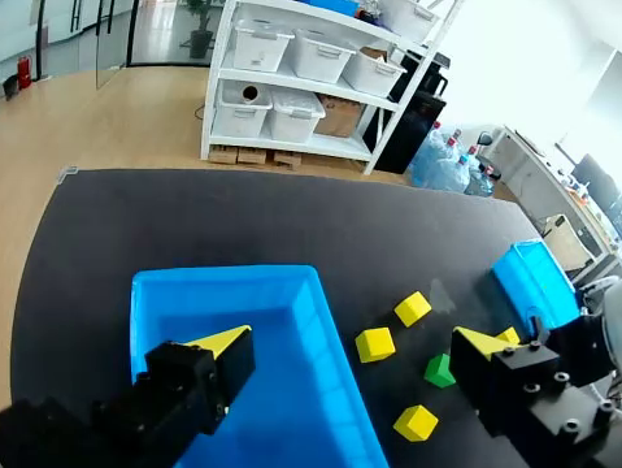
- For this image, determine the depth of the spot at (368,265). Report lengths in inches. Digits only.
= 14.7
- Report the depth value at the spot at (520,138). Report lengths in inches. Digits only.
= 76.8
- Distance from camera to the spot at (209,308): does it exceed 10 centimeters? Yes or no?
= yes
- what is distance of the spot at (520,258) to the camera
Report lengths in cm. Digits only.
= 38.8
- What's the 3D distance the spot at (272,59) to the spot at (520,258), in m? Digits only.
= 1.325
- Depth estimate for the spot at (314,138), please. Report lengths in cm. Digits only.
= 168.4
